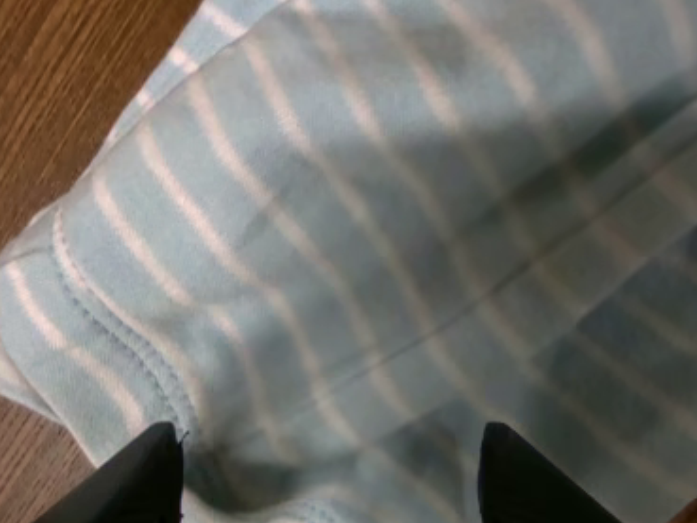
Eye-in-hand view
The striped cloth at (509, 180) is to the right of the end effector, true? Yes.
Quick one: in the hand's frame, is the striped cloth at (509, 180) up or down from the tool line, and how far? Go 3.6 cm up.
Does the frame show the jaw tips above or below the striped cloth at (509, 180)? The jaw tips appear below the striped cloth at (509, 180) in the frame.
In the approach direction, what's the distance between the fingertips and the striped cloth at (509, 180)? Still 2.3 cm.
